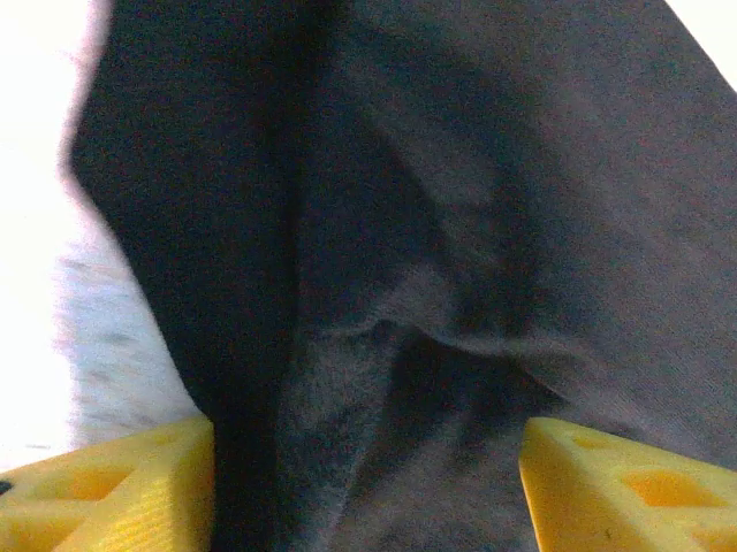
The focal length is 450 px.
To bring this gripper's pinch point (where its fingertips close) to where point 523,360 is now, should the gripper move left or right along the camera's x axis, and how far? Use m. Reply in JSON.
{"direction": "right", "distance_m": 0.035}

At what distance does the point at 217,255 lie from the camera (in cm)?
8.2

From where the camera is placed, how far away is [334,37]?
0.08 meters

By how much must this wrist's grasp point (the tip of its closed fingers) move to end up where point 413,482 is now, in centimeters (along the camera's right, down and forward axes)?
(0.9, 1.2, 0.6)

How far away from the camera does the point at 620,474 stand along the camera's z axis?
0.223 ft

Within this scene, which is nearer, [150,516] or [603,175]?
[150,516]

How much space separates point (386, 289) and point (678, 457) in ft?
0.18

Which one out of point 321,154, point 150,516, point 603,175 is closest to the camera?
point 150,516

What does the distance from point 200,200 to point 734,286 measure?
0.15 metres

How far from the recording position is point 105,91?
0.246 feet

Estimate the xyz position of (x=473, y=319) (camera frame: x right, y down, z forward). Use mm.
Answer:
(24, 10, 101)

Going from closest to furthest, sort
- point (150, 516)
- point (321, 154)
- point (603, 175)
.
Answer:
point (150, 516) → point (321, 154) → point (603, 175)

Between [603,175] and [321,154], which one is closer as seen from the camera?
[321,154]

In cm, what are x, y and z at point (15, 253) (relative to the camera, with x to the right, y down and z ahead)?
(-6.1, -0.4, 7.6)

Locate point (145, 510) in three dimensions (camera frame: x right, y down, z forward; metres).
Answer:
(-0.031, 0.033, 0.062)

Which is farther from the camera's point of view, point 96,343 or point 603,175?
point 603,175

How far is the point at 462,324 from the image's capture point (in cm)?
10.0

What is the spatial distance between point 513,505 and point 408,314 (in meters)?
0.06

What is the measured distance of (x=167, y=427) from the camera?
0.08 meters

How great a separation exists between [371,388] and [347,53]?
66 mm

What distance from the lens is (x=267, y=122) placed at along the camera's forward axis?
0.08 m

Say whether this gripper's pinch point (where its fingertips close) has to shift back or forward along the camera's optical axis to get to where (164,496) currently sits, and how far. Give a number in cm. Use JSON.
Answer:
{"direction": "back", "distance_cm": 2.6}

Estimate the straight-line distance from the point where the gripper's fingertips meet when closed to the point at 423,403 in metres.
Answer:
0.01

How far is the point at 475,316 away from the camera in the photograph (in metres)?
0.10

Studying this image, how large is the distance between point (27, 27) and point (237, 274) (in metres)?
0.05

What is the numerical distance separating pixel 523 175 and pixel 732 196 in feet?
0.23

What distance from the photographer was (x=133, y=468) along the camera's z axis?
0.228ft
